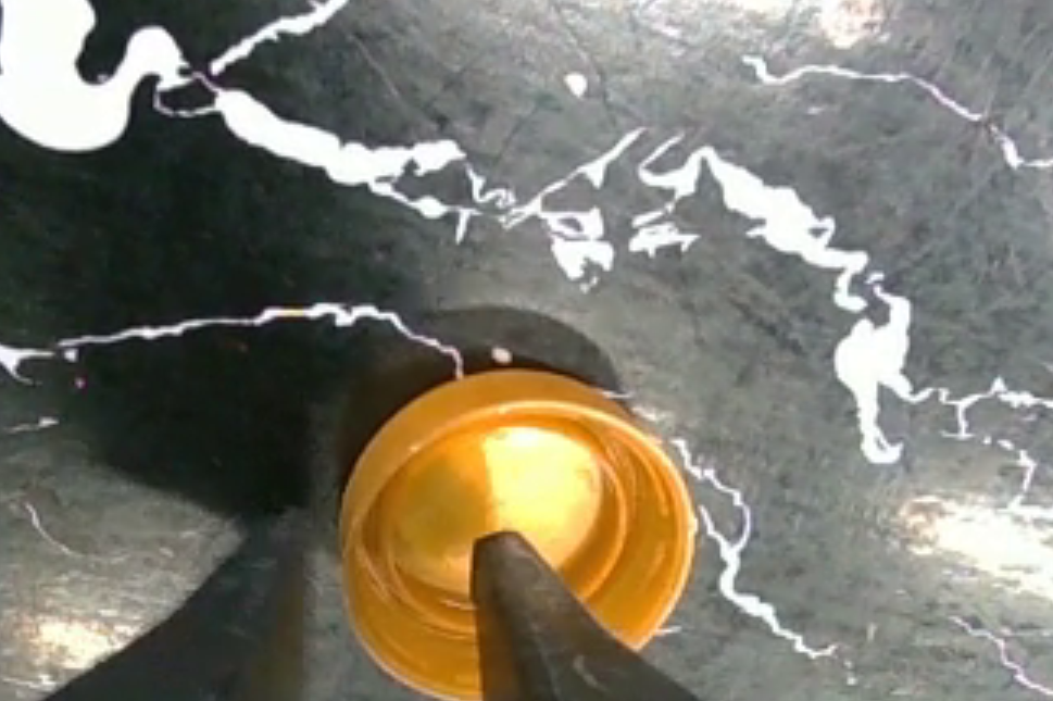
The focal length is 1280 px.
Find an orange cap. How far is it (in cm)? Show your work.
Pixel: (526, 454)
Edge pixels: (346, 581), (676, 469)
Size in the image = √((676 - 346)² + (581 - 469)²) = 348 px
Actual size ≈ 4.0 cm
Depth = focal length × actual size / size in the image = 1280 × 4.0 / 348 = 14.7 cm
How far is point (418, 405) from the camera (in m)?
0.146
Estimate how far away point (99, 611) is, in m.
0.154
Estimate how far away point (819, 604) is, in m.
0.170
